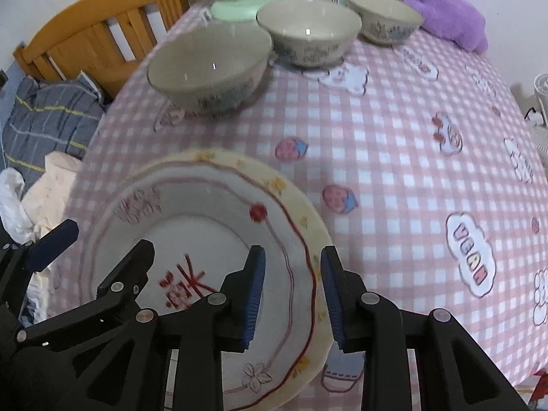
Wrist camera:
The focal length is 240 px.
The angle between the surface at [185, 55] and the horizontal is 52 deg.
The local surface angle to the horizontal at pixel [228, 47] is 52 deg.
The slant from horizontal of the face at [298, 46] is 74 deg.
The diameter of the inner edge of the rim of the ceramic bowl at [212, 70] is 11.6 cm.
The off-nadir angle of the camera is 20 deg.
